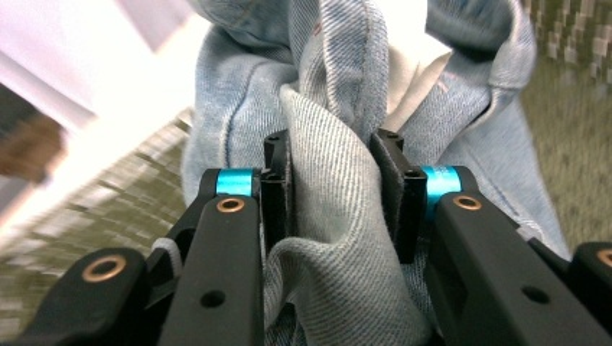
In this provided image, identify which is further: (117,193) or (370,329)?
(117,193)

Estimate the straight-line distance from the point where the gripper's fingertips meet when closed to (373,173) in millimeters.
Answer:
24

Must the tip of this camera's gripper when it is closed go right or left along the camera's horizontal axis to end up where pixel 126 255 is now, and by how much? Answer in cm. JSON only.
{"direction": "left", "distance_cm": 4.4}

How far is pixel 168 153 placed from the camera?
18.3 cm

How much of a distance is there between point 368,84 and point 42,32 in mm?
1718

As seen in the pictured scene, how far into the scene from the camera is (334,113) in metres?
0.11

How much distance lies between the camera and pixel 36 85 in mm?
1324

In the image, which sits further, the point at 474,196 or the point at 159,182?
the point at 159,182

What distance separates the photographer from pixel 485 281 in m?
0.05

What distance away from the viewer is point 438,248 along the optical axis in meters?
0.07

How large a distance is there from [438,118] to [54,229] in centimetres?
21.1

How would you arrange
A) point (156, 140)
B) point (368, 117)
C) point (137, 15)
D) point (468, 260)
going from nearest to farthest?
point (468, 260)
point (368, 117)
point (156, 140)
point (137, 15)

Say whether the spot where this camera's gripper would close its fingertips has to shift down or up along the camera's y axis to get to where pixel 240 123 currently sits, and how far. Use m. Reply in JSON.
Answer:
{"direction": "up", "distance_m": 0.027}

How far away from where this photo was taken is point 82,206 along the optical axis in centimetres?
17.8

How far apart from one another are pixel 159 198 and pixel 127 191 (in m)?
0.02

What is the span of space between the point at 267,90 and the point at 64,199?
0.13m

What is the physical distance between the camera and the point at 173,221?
217 mm

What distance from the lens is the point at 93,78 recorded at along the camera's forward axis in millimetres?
1447

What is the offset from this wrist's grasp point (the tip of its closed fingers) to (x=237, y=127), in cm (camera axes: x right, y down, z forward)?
(-3.7, -2.5, 1.6)

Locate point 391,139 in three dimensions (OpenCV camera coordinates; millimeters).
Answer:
(29, -11, 106)

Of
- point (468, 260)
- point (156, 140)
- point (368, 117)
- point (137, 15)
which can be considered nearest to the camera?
point (468, 260)

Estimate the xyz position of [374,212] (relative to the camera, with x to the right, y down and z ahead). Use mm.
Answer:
(18, 11, 83)

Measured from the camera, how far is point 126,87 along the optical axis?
155.4 centimetres

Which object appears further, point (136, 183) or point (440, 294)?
point (136, 183)

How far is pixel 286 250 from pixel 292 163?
28 mm

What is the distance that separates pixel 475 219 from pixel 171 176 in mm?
174

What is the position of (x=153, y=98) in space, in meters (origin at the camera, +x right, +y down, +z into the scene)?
(-0.232, -0.113, 0.478)
